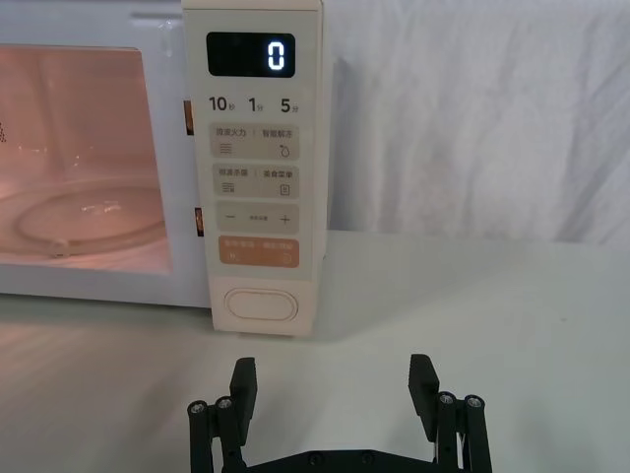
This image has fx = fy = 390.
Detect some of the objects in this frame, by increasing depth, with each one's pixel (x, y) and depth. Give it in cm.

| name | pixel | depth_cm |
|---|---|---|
| white microwave oven | [158, 152] | 25.9 |
| white curtain | [453, 118] | 55.1 |

